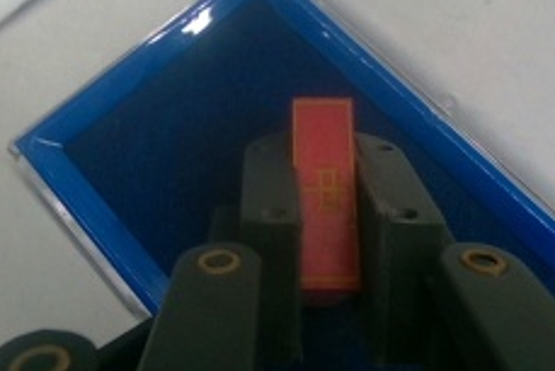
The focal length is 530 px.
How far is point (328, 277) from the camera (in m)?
0.086
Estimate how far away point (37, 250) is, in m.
0.137
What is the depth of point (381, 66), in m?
0.134
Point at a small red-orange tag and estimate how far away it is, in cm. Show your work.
Pixel: (325, 187)
Endpoints: (321, 97), (330, 300)
Apparent size = sqrt((330 - 321)^2 + (300 - 97)^2) = 203 px
Actual size: about 3.7 cm
Depth = focal length * actual size / apparent size = 530 * 3.7 / 203 = 9.7 cm
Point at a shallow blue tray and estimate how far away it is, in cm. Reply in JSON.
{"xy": [134, 88], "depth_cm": 13.5}
